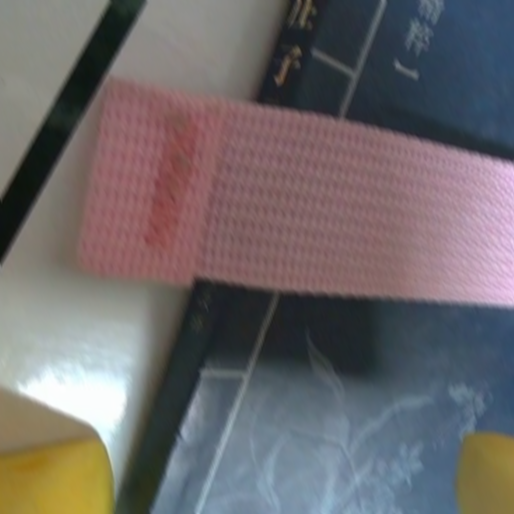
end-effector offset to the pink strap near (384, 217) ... Right 2 cm, up 4 cm, forward 1 cm
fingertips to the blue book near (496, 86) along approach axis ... 3 cm
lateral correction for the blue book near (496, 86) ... Right
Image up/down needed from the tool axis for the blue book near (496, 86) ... Up
